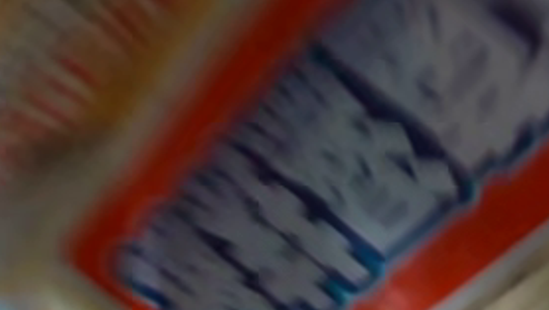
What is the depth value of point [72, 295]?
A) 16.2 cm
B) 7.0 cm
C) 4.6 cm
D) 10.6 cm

D

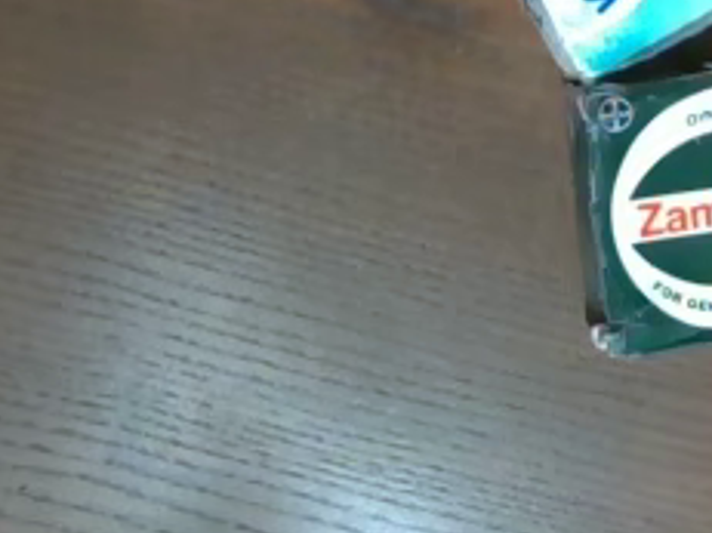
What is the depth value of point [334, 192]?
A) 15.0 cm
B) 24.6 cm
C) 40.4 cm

B

